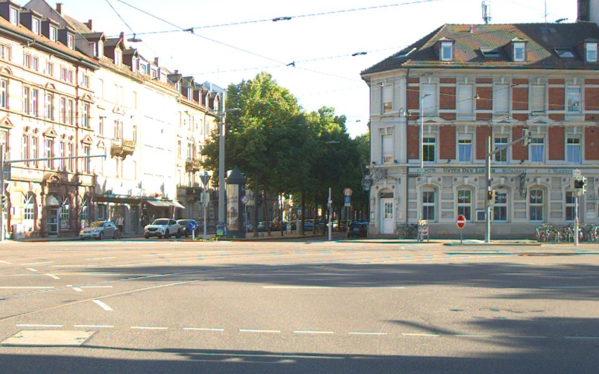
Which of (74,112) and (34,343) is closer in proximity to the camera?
(34,343)

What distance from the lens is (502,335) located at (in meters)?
11.0

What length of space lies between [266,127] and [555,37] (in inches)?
886

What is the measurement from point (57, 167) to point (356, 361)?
63217 mm

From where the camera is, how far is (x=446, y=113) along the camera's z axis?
59109 mm

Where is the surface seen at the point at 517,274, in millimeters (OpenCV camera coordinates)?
(5207, 2027, 20789)

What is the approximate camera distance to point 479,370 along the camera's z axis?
27.9 ft

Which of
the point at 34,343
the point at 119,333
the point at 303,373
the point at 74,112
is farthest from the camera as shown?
the point at 74,112

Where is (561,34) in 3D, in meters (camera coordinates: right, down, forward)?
(19.00, -10.54, 63.69)

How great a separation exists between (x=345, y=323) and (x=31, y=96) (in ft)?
189

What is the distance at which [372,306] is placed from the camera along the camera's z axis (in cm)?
1368

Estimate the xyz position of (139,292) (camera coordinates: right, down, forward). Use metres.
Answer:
(-2.85, 1.80, 14.84)

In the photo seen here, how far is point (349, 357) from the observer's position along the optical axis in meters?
8.98

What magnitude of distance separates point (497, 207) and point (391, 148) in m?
8.36

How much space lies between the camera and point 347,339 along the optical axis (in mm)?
10114

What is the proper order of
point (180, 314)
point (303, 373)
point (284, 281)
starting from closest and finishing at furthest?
point (303, 373) < point (180, 314) < point (284, 281)

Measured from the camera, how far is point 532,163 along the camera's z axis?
59.3m

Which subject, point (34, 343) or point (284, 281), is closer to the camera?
point (34, 343)

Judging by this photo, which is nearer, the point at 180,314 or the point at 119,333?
the point at 119,333

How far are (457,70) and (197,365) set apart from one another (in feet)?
174

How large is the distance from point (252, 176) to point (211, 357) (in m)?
66.4

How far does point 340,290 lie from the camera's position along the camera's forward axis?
16.4 meters

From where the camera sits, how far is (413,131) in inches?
2319
